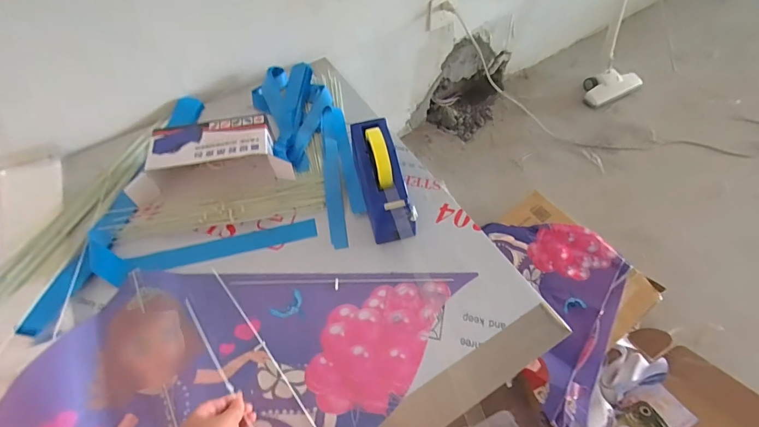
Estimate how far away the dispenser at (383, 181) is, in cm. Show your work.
Endpoints: (365, 121), (399, 239)
Physical size ≈ 20.9 cm
Apparent size = √((399 - 365)² + (239 - 121)²) = 123 px
Focal length ≈ 400 px
Distance = focal length · physical size / apparent size = 400 · 20.9 / 123 = 68.0 cm
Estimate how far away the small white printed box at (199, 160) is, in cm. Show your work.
Endpoints: (126, 194), (291, 165)
Physical size ≈ 31.2 cm
Apparent size = √((291 - 126)² + (194 - 165)²) = 168 px
Distance = focal length · physical size / apparent size = 400 · 31.2 / 168 = 74.3 cm
